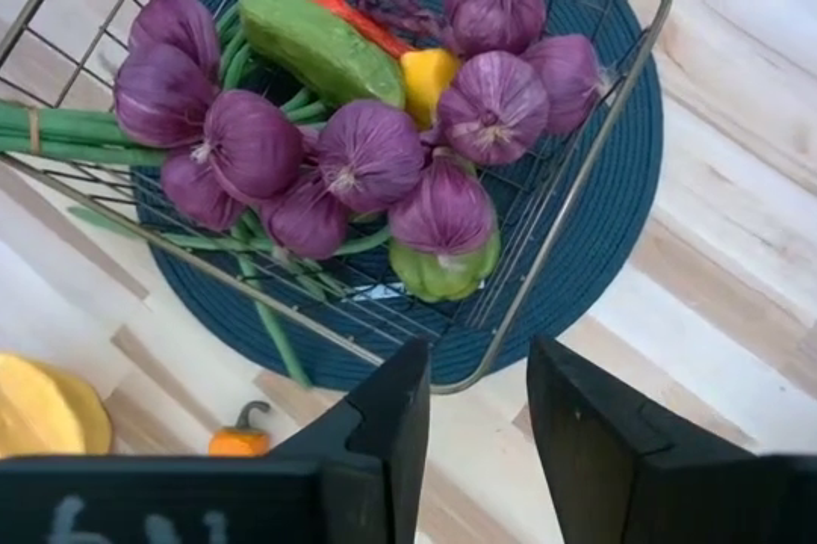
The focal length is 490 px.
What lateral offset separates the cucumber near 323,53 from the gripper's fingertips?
7.1 centimeters to the left.
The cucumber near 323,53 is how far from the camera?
27.7 centimeters.
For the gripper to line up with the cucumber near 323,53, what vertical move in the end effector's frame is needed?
7.5 centimeters up.
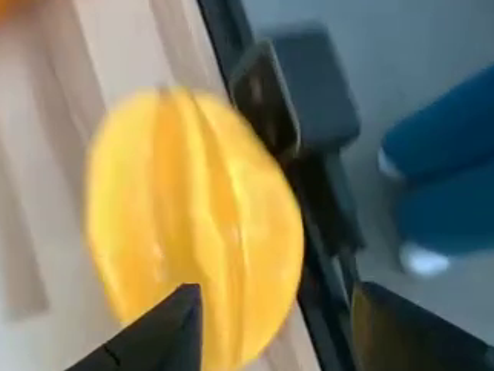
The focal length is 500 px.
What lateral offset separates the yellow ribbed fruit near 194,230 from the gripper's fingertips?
2.2 centimeters to the left.
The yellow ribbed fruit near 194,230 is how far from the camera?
15.6 centimeters.
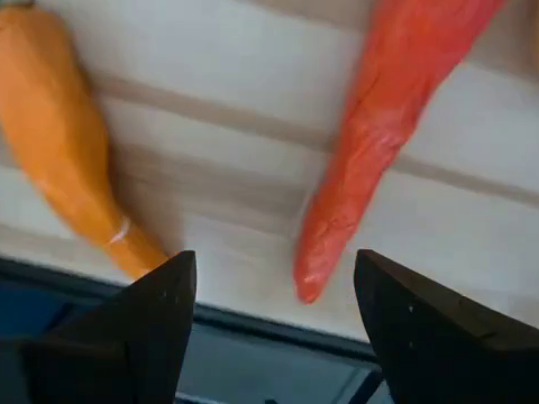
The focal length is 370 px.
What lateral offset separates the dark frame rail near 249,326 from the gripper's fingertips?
0.6 centimeters to the left.
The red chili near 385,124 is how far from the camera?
12.0 centimeters.
